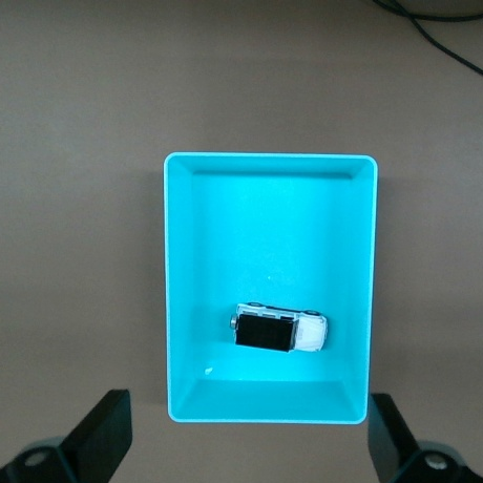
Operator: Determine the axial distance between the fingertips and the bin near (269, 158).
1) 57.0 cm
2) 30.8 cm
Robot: 2) 30.8 cm
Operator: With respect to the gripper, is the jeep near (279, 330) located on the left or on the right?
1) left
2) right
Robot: 2) right
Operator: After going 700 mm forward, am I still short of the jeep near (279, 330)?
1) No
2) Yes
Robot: 1) No
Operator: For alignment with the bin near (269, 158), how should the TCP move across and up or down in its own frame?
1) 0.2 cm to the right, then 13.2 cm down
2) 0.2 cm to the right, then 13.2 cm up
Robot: 2) 0.2 cm to the right, then 13.2 cm up
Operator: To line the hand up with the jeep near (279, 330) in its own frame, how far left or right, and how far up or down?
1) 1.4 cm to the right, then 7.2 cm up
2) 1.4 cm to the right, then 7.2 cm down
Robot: 2) 1.4 cm to the right, then 7.2 cm down
